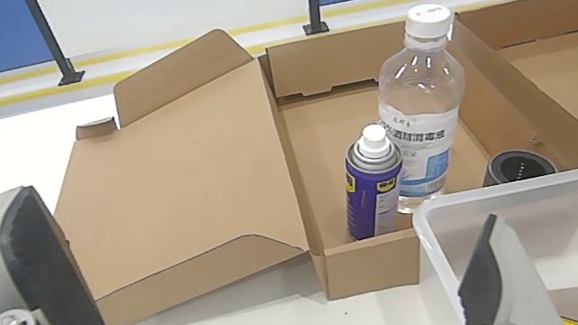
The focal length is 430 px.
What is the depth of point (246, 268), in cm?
34.4
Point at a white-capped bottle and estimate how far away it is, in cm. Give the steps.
Position in the image: (423, 79)
Opposite edges: (380, 108), (457, 108)
Size in pixels = 457 - 380 = 77 px
True size ≈ 5.8 cm
Depth = focal length × true size / size in pixels = 430 × 5.8 / 77 = 32.4 cm
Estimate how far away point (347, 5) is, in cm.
249.0
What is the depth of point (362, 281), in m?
0.350
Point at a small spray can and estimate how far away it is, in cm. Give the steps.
Position in the image: (375, 159)
Opposite edges: (346, 182), (399, 182)
Size in pixels = 399 - 346 = 53 px
True size ≈ 4.0 cm
Depth = focal length × true size / size in pixels = 430 × 4.0 / 53 = 32.5 cm
